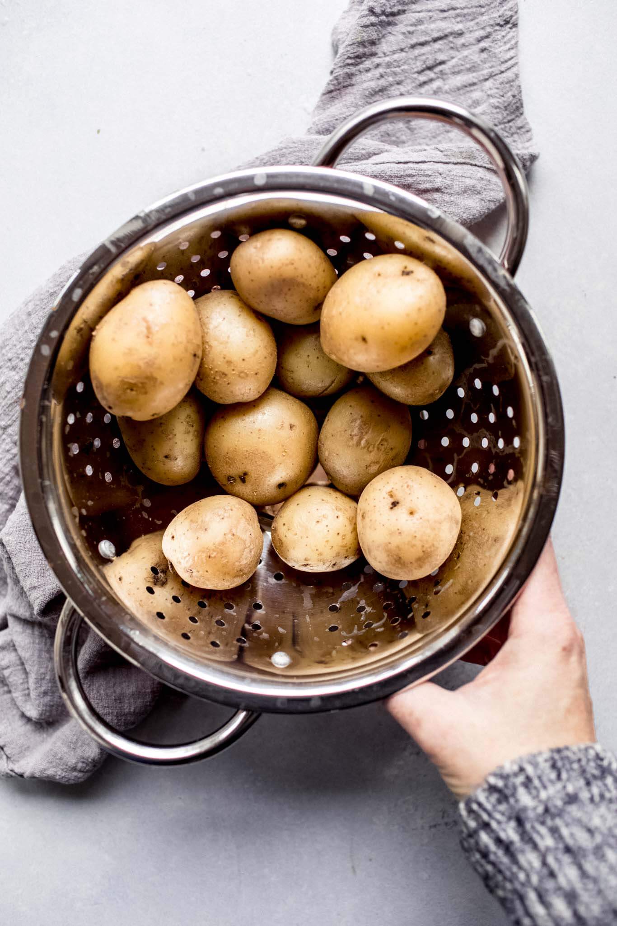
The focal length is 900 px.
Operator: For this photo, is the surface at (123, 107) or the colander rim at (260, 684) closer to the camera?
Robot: colander rim at (260, 684)
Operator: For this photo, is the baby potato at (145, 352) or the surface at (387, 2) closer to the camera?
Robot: baby potato at (145, 352)
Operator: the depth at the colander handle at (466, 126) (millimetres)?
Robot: 383
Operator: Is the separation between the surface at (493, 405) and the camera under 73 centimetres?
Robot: yep
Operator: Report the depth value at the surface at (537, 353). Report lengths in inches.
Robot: 15.3
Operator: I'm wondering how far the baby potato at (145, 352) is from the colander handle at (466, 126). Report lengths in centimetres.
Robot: 16.6
